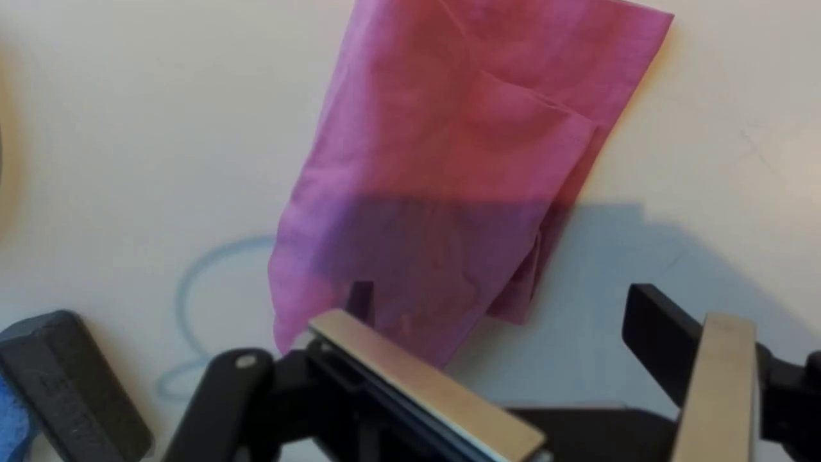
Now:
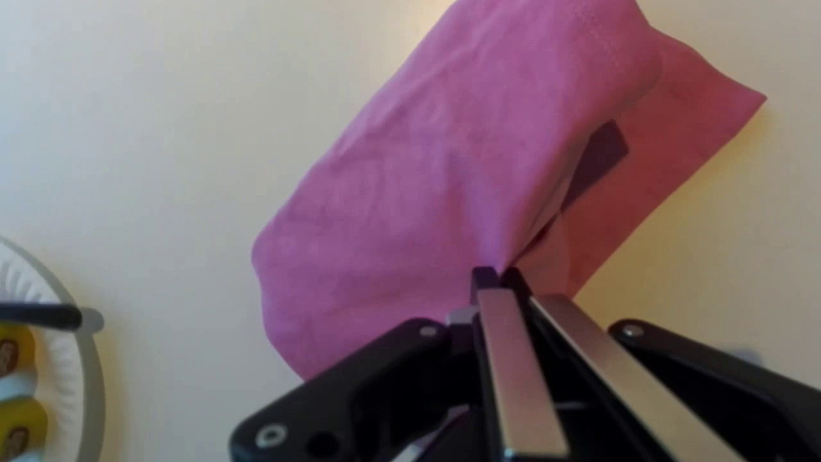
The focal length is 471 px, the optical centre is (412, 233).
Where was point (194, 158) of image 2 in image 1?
out of view
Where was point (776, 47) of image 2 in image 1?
out of view
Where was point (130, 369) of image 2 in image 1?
[24, 111]
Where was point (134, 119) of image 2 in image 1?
out of view
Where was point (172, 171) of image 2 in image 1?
out of view
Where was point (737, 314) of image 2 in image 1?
[611, 157]
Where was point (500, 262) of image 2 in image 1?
moved
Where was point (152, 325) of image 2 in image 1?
[48, 67]
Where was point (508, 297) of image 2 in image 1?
on the gripper
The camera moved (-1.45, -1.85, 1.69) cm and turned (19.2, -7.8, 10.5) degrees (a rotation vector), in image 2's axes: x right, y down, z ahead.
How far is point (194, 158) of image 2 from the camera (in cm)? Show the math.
In image 1: out of view, so can't triangulate
Estimated depth ≈ 26.8 cm
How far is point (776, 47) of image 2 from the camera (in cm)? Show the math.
In image 1: out of view, so can't triangulate
Estimated depth ≈ 20.6 cm
